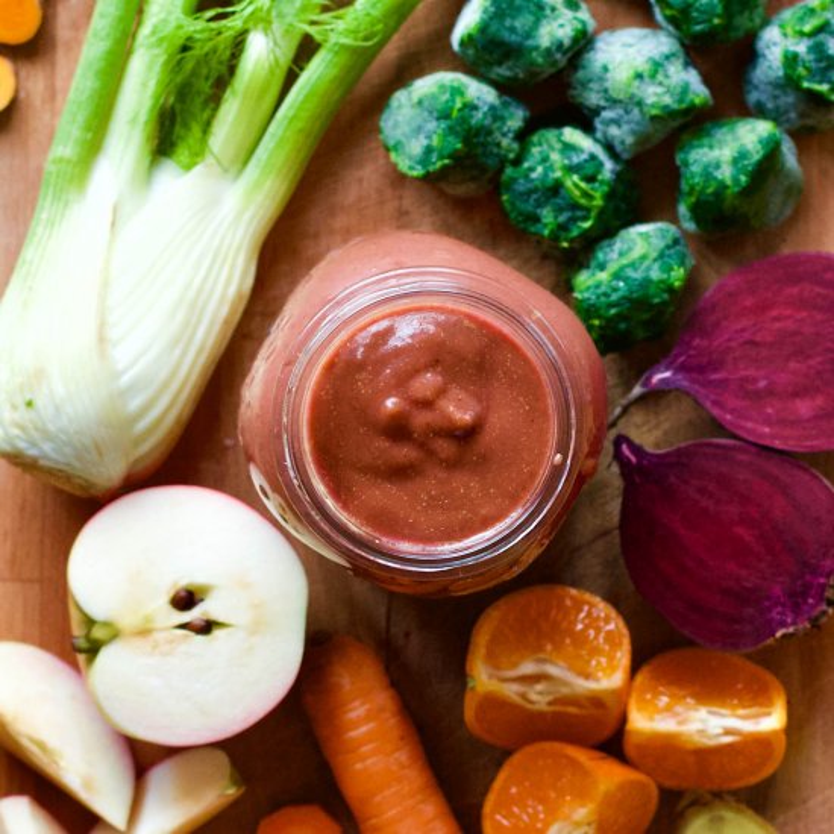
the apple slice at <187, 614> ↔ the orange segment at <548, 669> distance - 10.4 cm
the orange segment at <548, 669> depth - 54.1 cm
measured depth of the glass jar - 47.1 cm
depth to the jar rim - 47.3 cm
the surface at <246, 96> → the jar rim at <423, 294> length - 10.0 cm
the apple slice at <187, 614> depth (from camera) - 52.1 cm
